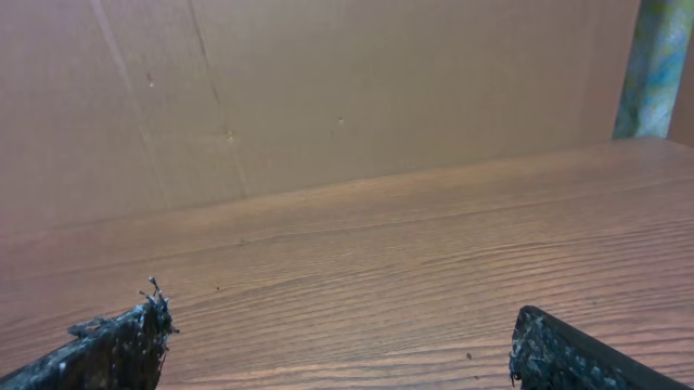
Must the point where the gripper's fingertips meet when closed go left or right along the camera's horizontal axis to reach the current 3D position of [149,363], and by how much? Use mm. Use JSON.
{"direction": "left", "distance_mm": 47}

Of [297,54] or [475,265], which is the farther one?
[297,54]

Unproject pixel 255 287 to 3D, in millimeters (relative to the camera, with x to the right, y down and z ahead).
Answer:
(-102, 109, 404)

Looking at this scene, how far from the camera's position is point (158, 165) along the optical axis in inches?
24.30

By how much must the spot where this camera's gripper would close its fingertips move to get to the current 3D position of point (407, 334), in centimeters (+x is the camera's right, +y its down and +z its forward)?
(5.6, 9.0, 21.7)

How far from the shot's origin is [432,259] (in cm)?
40.0

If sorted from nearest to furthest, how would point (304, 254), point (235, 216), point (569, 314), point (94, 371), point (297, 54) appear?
point (94, 371), point (569, 314), point (304, 254), point (297, 54), point (235, 216)

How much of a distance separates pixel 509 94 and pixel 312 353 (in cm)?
50.3

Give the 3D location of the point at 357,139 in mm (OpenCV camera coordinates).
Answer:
(22, -92, 604)

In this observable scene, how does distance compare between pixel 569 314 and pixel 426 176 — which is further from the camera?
pixel 426 176

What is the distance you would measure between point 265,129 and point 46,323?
0.385m

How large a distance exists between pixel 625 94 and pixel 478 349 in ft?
1.794

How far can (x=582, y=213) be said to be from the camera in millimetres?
431

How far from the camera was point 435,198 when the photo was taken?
1.725 ft

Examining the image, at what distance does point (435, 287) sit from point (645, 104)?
0.536m

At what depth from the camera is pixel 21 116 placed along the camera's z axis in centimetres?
57.9

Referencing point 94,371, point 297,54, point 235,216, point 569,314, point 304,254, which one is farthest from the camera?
point 235,216

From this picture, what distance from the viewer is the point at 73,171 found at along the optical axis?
619mm

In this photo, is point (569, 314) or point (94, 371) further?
point (569, 314)

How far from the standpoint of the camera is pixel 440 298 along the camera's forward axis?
34.4 cm

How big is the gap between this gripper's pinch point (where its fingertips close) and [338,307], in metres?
0.273

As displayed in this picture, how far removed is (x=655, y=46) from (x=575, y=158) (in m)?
0.210

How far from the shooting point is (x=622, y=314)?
29.2 centimetres

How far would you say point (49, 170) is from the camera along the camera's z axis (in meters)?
0.619

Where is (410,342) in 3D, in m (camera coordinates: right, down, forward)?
(0.057, 0.129, 0.302)

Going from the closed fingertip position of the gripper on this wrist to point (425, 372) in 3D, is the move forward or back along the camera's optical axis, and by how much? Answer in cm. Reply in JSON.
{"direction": "forward", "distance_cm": 18.0}

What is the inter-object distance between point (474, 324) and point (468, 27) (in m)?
0.438
